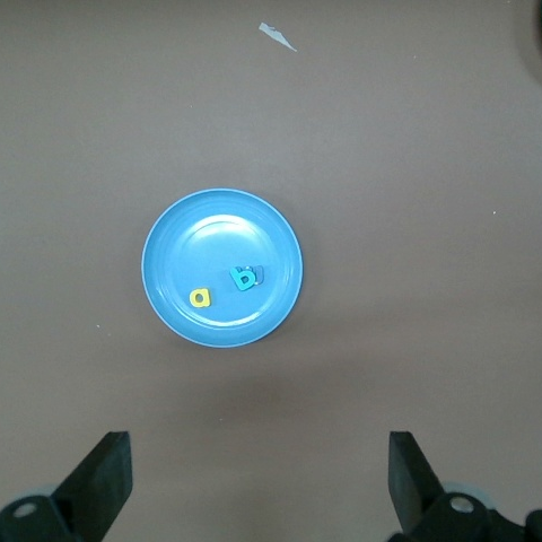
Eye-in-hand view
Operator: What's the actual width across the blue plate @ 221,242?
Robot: 19.6 cm
